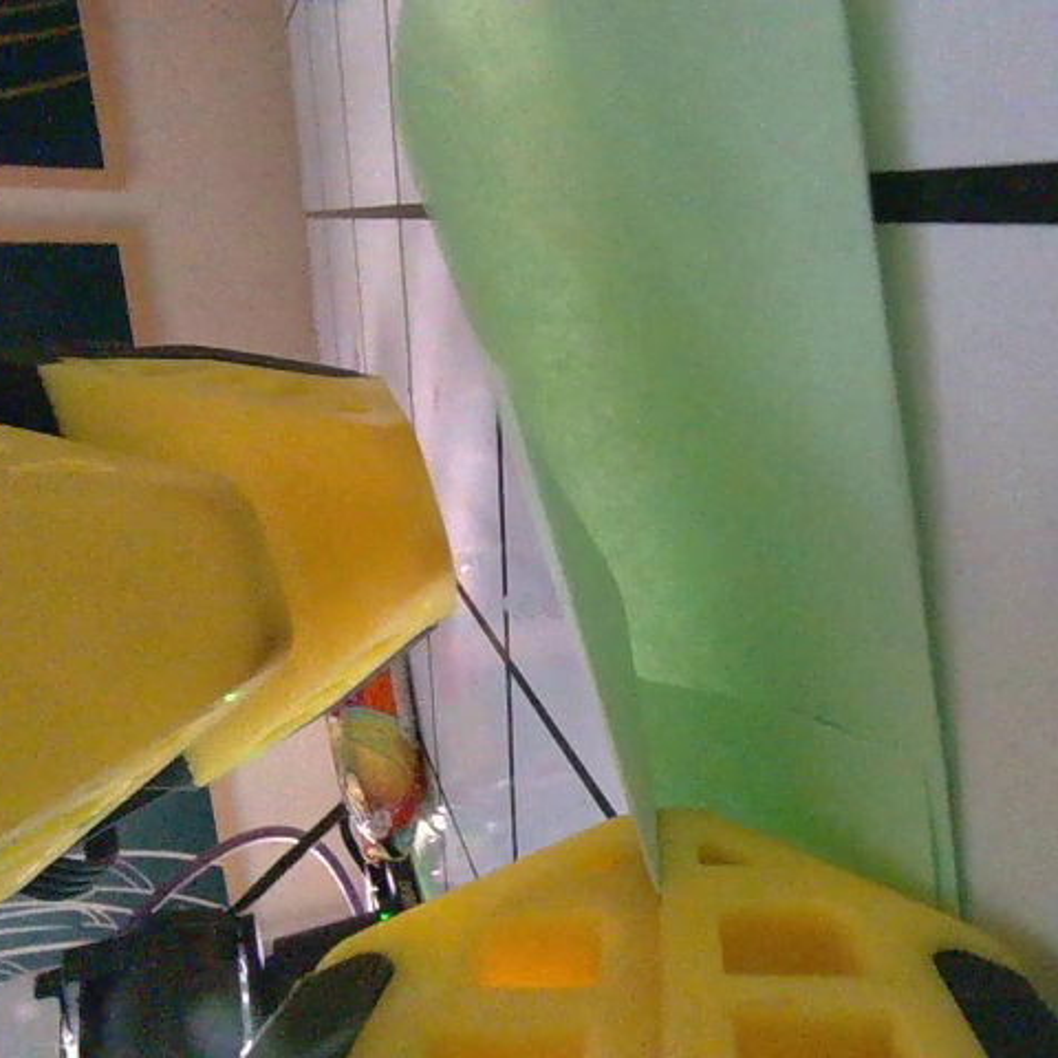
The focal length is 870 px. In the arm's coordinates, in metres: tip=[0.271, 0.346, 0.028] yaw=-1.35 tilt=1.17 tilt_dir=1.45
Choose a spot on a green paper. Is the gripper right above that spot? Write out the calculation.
Green paper: at (644, 177)
Where the gripper would land: (783, 828)
Error right in the image ≈ -0.005 m
Error up in the image ≈ 0.071 m
Image right, in the arm's axes = (cos(yaw), sin(yaw)) = (cos(-1.35), sin(-1.35)) = (0.219, -0.976)
Image up, in the arm's axes = (-sin(yaw), cos(yaw)) = (0.976, 0.219)
Move = error right × image right + error up × image up = -0.005 × (0.219, -0.976) + 0.071 × (0.976, 0.219) = (0.068, 0.020) m
Goal = tip + move = (0.271, 0.346) + (0.068, 0.020) = (0.339, 0.366) m
Length of the move = √(0.068² + 0.020²) = 0.071 m
Lined up (within 0.02 m)? 0.071 ≥ 0.02, so no
